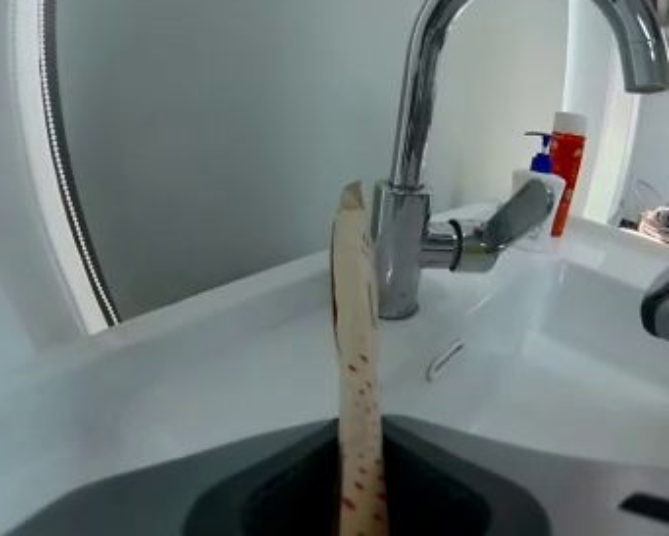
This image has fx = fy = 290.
Input: How far does the tube near (358,397) lie from the point of view of this shot?
Output: 90 millimetres.
Input: How far does point (487,114) lie from the point of view of this shot?
Output: 600 millimetres.
Input: How far does point (279,44) lie from the point of view of this shot?
Output: 291 millimetres.
Input: How far does point (375,440) lie from the point of view of this shot?
Output: 81 millimetres.
Input: How far does point (552,97) lie from the point of view of this shot?
Output: 853 millimetres.
